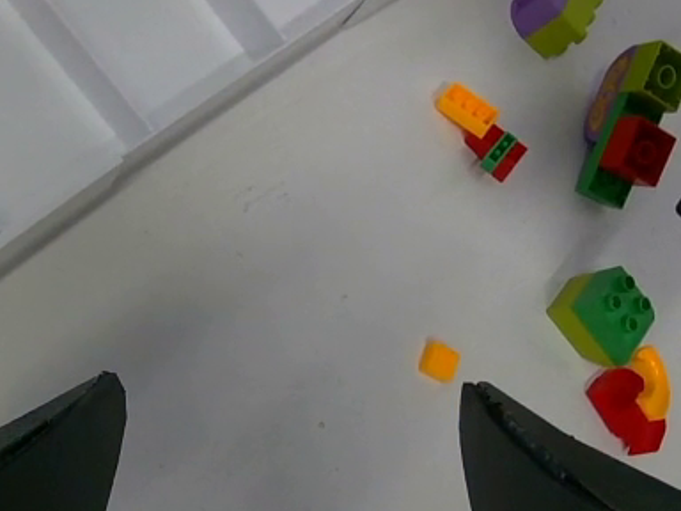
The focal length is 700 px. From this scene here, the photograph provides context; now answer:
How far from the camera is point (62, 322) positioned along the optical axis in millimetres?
287

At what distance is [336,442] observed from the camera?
1.088 ft

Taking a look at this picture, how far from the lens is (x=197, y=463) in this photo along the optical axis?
299mm

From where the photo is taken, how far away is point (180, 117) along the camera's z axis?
0.291 m

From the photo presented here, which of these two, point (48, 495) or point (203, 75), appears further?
point (203, 75)

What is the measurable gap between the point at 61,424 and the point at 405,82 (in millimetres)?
323

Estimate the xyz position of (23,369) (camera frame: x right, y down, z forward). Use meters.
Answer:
(-0.129, 0.047, 0.275)

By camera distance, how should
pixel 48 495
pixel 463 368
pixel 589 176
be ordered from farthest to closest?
pixel 589 176, pixel 463 368, pixel 48 495

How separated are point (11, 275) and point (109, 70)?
0.337ft

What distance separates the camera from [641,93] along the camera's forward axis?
0.426 m

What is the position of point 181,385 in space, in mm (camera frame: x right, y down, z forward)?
(-71, 58, 304)

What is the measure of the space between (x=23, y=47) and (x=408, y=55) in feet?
0.670

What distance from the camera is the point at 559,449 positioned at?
10.1 cm

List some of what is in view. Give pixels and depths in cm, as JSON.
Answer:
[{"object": "tray", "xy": [197, 77], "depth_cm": 33.5}]

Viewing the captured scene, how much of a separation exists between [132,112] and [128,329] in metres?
0.095

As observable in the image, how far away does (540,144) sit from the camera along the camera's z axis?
436 mm

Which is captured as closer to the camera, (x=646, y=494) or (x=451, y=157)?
(x=646, y=494)

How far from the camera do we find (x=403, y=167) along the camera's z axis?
38.5 centimetres
